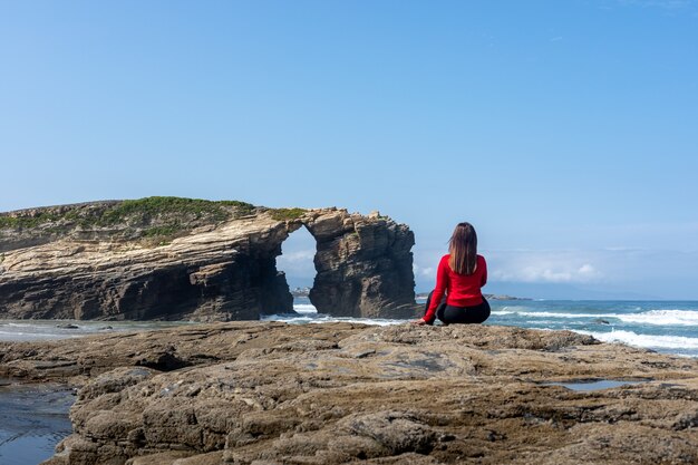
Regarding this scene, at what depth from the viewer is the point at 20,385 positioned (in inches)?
568

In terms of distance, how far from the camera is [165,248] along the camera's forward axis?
166ft

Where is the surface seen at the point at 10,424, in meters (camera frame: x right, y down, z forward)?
(-4.79, 2.71, 11.19)

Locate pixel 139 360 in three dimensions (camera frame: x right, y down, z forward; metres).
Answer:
(-3.80, 2.33, 14.35)

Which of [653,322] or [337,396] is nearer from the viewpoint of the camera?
[337,396]

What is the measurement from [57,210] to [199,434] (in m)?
54.4

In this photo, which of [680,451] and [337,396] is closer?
[680,451]

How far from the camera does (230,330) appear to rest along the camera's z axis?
58.2 feet

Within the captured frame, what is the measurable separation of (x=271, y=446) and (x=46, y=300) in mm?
46731

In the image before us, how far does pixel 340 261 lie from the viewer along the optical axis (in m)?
54.5

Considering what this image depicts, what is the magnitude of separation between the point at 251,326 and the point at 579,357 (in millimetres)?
10808

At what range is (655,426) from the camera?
18.3ft

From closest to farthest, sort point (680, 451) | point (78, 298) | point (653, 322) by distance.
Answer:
point (680, 451) < point (78, 298) < point (653, 322)

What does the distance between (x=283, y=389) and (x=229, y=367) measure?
3.58 feet

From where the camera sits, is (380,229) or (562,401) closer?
(562,401)

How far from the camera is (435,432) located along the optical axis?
5.52 metres

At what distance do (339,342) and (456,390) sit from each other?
3.05 m

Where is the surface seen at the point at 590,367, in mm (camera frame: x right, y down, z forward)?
(2296, 1283, 7520)

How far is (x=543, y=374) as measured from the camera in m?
7.31

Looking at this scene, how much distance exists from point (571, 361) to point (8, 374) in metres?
11.4

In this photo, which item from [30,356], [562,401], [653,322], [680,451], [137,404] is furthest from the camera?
[653,322]

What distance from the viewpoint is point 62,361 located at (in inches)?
618

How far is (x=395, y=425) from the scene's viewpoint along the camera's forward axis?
557 centimetres
